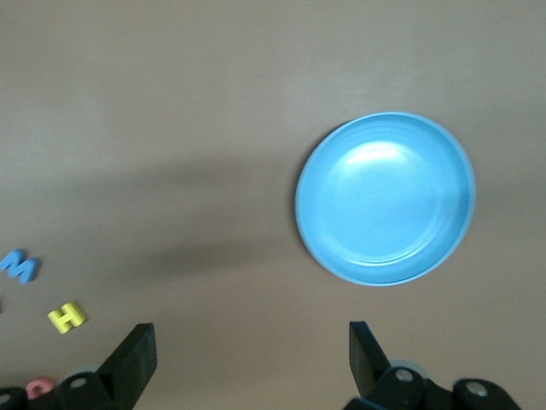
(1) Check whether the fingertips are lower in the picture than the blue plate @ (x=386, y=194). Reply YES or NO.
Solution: YES
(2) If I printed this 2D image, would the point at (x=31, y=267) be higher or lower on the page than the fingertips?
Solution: higher
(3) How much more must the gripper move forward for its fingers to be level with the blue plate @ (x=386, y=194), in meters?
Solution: roughly 0.229 m
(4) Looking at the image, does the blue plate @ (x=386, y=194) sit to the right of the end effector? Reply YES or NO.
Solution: YES
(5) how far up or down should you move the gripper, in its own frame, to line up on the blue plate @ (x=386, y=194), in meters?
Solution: up by 0.048 m
